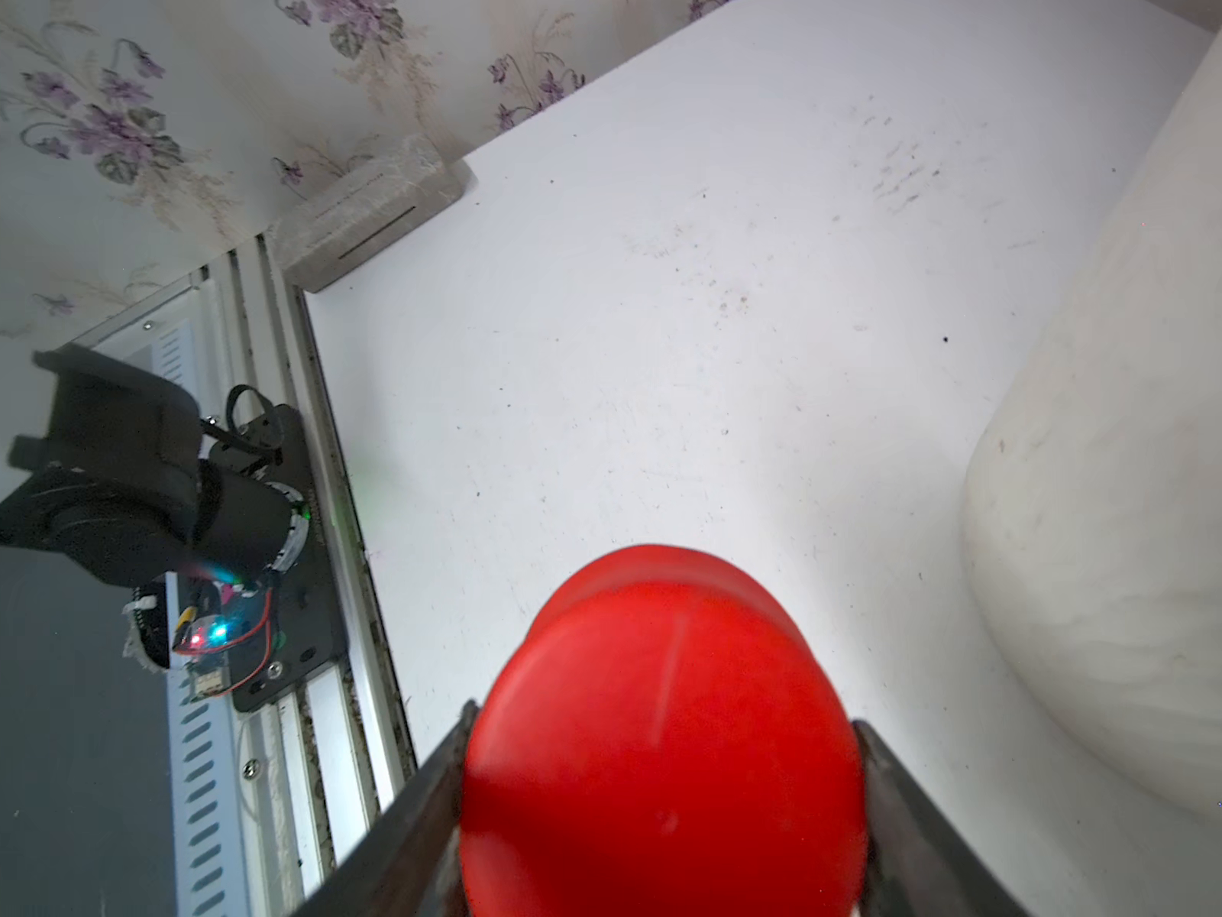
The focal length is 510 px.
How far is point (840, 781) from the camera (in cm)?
8.0
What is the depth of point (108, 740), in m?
0.32
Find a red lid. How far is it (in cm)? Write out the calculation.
Position in the image: (663, 785)
Edge pixels: (474, 731), (851, 731)
Apparent size = 851 − 474 = 377 px
Actual size ≈ 6.0 cm
Distance = focal length × actual size / apparent size = 510 × 6.0 / 377 = 8.1 cm
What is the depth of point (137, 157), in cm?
42.1
